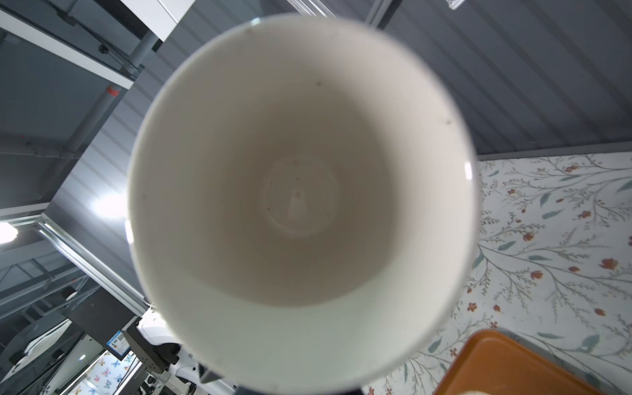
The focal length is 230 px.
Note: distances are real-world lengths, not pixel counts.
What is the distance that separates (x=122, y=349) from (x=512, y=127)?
130.8 centimetres

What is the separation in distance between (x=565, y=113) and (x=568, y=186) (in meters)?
0.14

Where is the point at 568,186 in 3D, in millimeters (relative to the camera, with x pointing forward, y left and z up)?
(433, -436, 18)

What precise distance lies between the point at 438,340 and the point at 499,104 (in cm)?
48.8

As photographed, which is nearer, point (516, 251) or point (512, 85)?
point (516, 251)

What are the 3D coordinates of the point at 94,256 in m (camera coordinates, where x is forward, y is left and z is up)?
(0.698, 0.720, -0.179)

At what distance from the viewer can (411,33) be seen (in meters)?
0.54

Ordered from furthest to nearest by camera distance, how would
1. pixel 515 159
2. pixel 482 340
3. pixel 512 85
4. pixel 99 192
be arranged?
pixel 99 192 > pixel 515 159 > pixel 512 85 > pixel 482 340

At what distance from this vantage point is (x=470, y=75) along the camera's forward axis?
0.53m

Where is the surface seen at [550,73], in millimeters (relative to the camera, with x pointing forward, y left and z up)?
(421, -402, 201)

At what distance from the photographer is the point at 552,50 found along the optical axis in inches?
15.40

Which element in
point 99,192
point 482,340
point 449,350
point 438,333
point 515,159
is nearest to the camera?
point 482,340

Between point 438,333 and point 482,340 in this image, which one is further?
point 438,333

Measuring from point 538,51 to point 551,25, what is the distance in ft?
0.15

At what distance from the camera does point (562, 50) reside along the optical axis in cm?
38.4

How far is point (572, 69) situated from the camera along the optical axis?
0.40 m

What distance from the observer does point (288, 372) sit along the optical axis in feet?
0.21

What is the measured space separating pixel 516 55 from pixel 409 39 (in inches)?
8.68

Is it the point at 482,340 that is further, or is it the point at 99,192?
the point at 99,192

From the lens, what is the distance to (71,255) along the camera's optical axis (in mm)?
670

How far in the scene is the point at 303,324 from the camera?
84 mm

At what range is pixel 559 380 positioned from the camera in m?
0.29

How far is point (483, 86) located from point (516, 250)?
0.33 m
